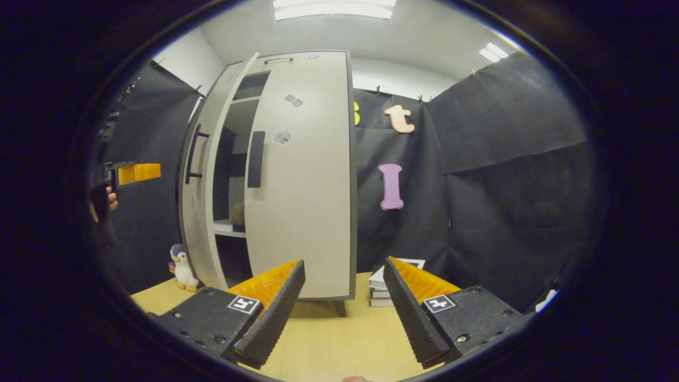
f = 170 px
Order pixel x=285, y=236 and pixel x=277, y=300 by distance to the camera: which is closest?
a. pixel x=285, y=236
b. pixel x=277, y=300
b

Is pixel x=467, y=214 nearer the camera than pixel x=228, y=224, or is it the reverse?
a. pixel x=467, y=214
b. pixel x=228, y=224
b

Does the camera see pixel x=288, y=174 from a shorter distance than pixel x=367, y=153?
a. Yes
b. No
a

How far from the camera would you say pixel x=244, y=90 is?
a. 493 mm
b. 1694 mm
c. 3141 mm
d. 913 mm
a

